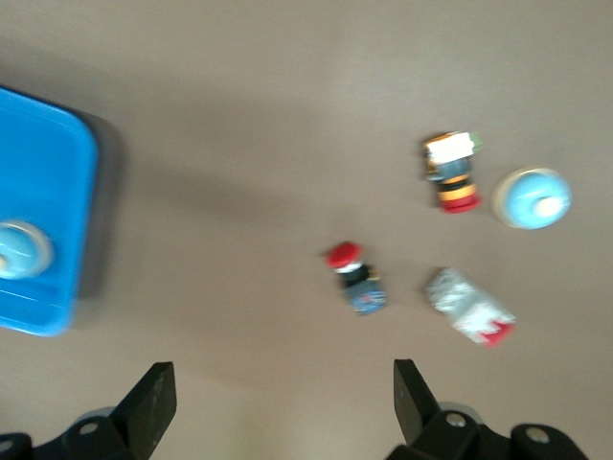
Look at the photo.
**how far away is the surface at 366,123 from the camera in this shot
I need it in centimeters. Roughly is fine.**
37 cm.

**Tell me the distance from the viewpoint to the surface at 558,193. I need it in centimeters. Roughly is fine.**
36 cm.

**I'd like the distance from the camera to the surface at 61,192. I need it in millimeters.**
398 mm.

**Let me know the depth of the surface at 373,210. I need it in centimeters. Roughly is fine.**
40 cm.

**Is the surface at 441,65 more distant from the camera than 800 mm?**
No.

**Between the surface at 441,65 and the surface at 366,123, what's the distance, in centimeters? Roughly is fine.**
9 cm.

